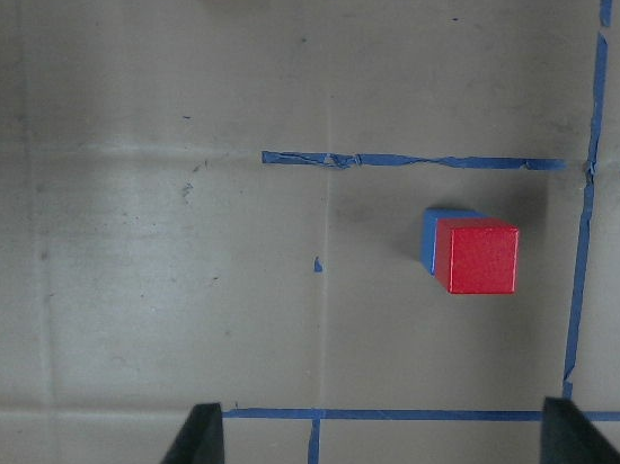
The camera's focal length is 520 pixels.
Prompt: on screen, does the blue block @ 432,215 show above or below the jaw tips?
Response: The blue block @ 432,215 appears above the jaw tips in the image.

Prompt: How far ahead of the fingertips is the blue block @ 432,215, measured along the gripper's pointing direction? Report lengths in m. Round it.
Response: Approximately 0.28m.

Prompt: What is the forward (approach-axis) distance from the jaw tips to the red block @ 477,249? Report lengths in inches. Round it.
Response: Close to 8in.

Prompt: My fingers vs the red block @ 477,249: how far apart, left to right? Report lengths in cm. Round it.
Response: Roughly 8cm to the right for the red block @ 477,249.

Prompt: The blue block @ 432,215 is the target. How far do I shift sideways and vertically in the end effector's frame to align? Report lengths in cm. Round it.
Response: To line the gripper up with the blue block @ 432,215 in its own frame, it should move 6cm to the right and 3cm up.

